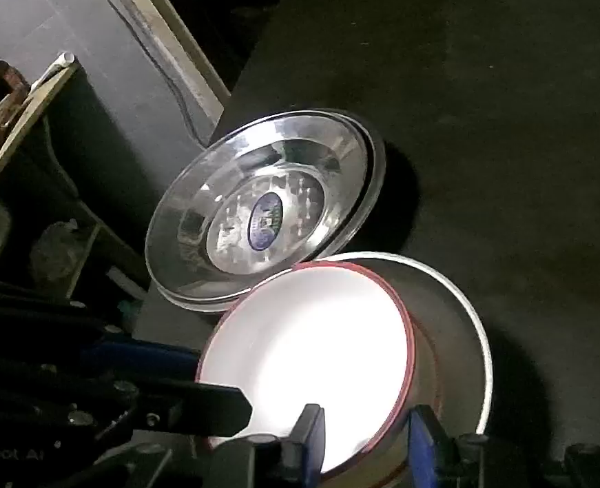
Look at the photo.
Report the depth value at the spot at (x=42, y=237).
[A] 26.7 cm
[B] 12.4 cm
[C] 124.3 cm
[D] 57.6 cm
[C] 124.3 cm
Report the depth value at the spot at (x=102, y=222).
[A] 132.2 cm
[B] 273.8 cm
[A] 132.2 cm
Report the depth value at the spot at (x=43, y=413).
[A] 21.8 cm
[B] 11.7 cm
[B] 11.7 cm
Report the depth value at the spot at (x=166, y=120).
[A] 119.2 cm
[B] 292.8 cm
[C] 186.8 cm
[A] 119.2 cm
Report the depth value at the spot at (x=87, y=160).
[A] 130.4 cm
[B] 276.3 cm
[A] 130.4 cm
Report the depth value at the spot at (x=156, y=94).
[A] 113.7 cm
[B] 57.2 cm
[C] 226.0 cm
[A] 113.7 cm
